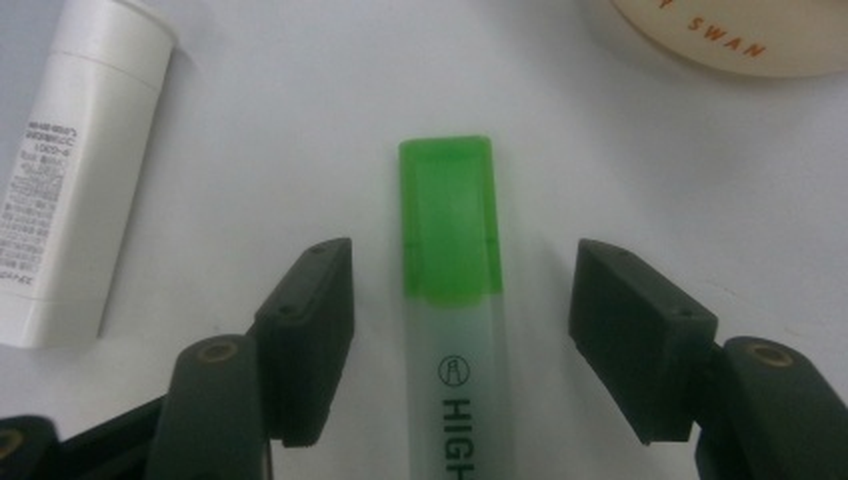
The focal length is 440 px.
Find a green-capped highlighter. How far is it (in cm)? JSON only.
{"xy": [461, 431], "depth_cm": 9.5}
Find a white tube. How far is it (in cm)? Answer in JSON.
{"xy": [81, 155], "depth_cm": 10.3}
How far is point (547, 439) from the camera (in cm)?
10.7
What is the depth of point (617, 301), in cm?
7.8
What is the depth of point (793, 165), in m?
0.114
